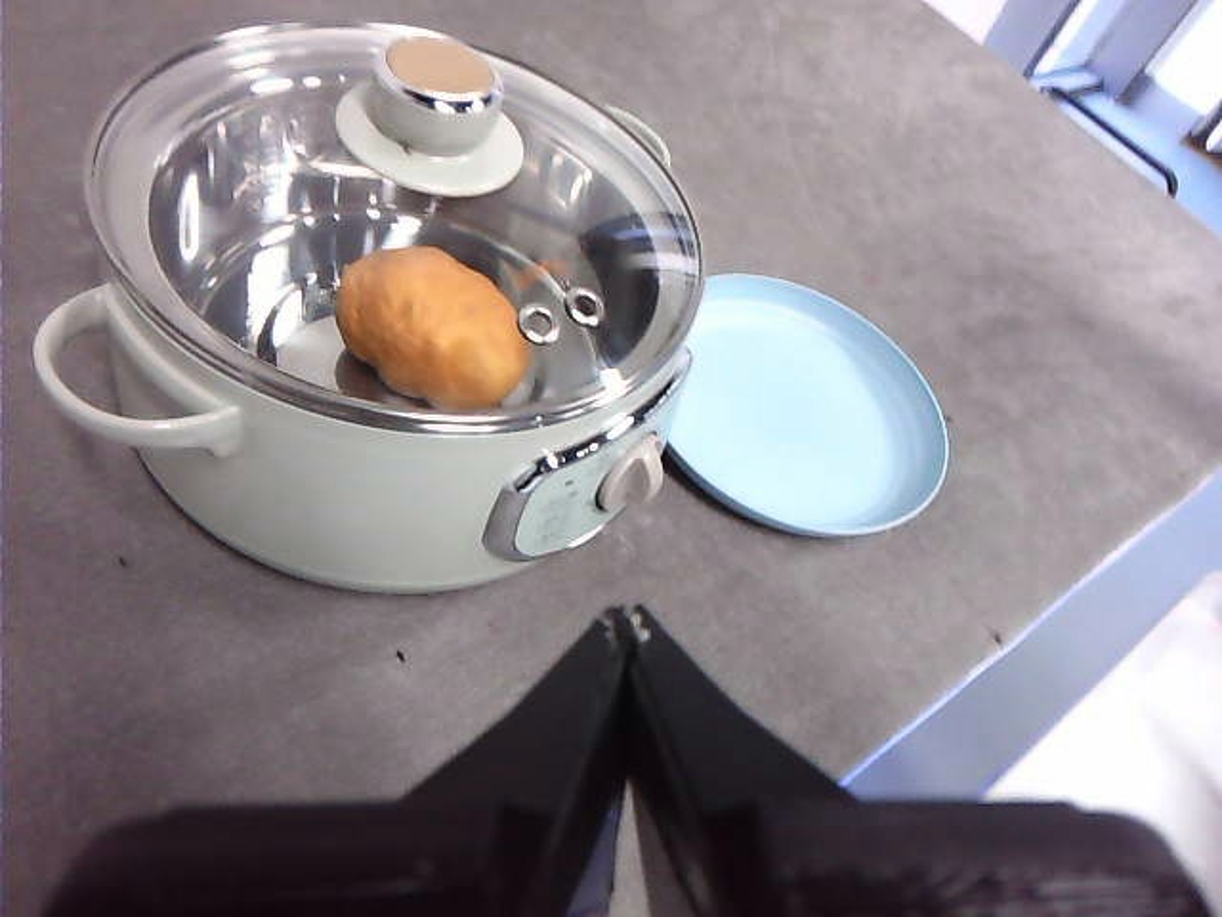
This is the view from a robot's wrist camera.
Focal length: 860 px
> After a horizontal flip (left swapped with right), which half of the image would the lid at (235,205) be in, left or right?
right
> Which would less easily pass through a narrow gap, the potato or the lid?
the lid
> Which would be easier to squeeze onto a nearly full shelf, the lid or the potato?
the potato
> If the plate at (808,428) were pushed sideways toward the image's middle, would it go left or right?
left
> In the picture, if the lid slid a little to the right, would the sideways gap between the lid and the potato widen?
no
